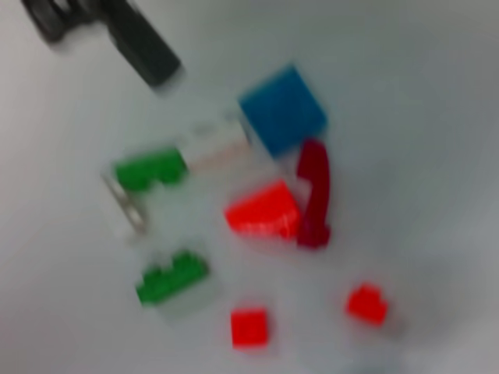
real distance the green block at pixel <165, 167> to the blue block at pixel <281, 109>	61 mm
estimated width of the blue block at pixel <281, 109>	31 mm
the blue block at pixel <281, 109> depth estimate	224 mm
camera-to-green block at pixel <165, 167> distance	221 mm
